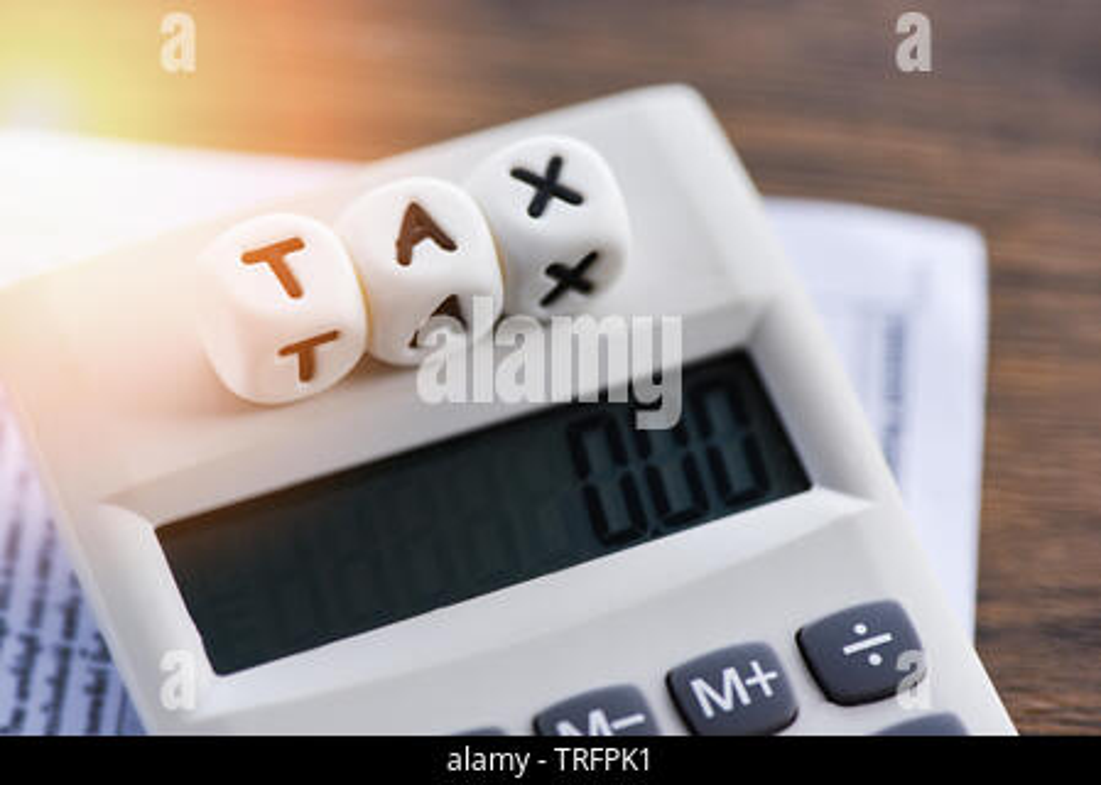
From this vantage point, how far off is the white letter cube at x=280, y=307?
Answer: From where the picture was taken, the white letter cube at x=280, y=307 is about 17.5cm away.
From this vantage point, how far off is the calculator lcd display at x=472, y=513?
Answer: From where the picture was taken, the calculator lcd display at x=472, y=513 is about 18.6cm away.
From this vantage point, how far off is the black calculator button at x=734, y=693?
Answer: From where the picture was taken, the black calculator button at x=734, y=693 is about 17.9cm away.
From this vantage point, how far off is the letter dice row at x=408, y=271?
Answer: From where the picture was taken, the letter dice row at x=408, y=271 is about 17.9cm away.
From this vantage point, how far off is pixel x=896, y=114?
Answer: From where the picture was taken, pixel x=896, y=114 is about 23.9cm away.
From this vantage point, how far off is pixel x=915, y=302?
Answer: From where the picture was taken, pixel x=915, y=302 is about 22.3cm away.
